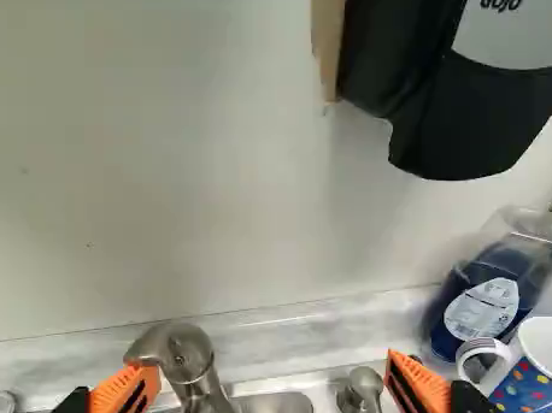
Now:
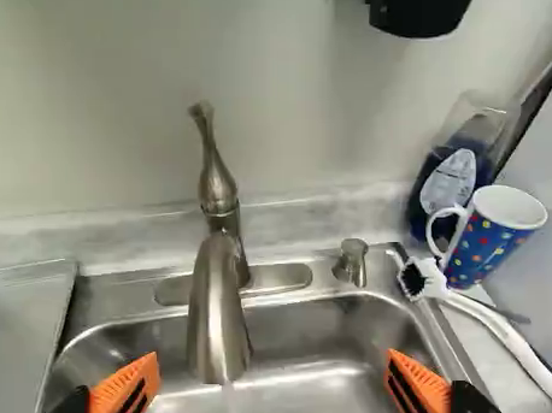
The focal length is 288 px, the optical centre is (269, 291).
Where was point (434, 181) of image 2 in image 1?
[463, 304]
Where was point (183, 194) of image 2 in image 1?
[145, 316]
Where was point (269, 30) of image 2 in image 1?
[248, 148]
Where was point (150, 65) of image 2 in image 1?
[90, 191]
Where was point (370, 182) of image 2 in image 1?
[379, 292]
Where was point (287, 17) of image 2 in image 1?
[272, 133]
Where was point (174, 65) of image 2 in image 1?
[123, 190]
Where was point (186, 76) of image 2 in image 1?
[141, 201]
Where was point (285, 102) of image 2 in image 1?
[272, 222]
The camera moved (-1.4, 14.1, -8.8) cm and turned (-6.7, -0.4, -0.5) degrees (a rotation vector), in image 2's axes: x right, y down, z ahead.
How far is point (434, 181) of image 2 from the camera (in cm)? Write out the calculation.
Same point in image 1: (463, 304)
Lens distortion: small
Without the rotation = (463, 304) rotated by (6.7, 0.4, 0.5) degrees = (466, 272)
Shift in y = 272 - 181 = 91 px
Pixels from centre = 272 - 291 = -19 px
Depth = (focal length × move down - pixels from centre × move ahead) / shift = (288 × 14.1 - (-19) × (-8.8)) / 91 = (4060.8 - 167.2) / 91 = 3893.6 / 91 = 42.8 cm
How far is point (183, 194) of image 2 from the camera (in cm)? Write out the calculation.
Same point in image 1: (145, 316)
Lens distortion: small
Without the rotation = (145, 316) rotated by (6.7, 0.4, 0.5) degrees = (148, 281)
Shift in y = 281 - 194 = 87 px
Pixels from centre = 281 - 291 = -10 px
Depth = (focal length × move down - pixels from centre × move ahead) / shift = (288 × 14.1 - (-10) × (-8.8)) / 87 = (4060.8 - 88) / 87 = 3972.8 / 87 = 45.7 cm
